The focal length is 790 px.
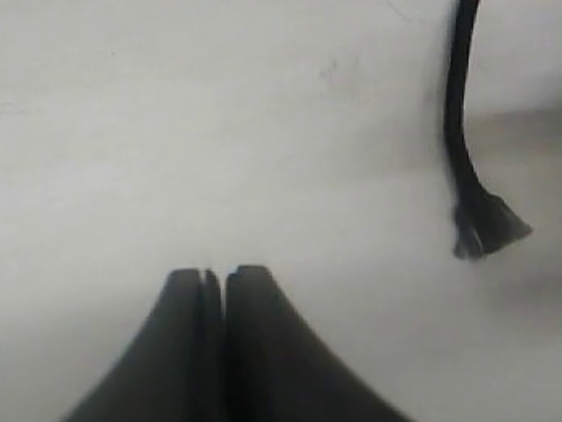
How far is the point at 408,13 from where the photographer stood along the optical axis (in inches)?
11.87

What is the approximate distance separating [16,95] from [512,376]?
0.666 feet

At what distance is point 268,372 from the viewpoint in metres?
0.09

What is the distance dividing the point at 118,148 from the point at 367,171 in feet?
0.30

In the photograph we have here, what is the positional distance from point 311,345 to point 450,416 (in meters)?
0.21

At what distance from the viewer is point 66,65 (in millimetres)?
277

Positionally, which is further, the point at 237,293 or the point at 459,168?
the point at 459,168

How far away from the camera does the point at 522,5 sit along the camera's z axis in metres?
0.31

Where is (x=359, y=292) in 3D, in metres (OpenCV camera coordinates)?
(0.028, 0.029, 0.290)

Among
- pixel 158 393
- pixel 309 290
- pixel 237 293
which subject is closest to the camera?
pixel 158 393

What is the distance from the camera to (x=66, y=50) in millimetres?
277

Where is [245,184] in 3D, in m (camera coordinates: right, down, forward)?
(-0.013, -0.010, 0.285)

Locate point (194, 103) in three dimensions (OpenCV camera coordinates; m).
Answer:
(-0.031, -0.039, 0.284)

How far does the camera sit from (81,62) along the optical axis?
0.911 feet

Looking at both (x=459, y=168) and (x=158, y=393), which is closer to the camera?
(x=158, y=393)

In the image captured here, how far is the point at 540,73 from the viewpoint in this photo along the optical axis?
12.16 inches

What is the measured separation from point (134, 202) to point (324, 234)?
69 millimetres

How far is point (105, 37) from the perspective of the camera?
0.918 ft

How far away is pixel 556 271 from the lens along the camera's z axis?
304 mm

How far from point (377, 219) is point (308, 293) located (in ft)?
0.12

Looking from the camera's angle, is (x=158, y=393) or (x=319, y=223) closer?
(x=158, y=393)

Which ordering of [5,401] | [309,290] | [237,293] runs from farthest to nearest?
1. [309,290]
2. [5,401]
3. [237,293]

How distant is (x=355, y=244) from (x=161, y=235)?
0.07 m
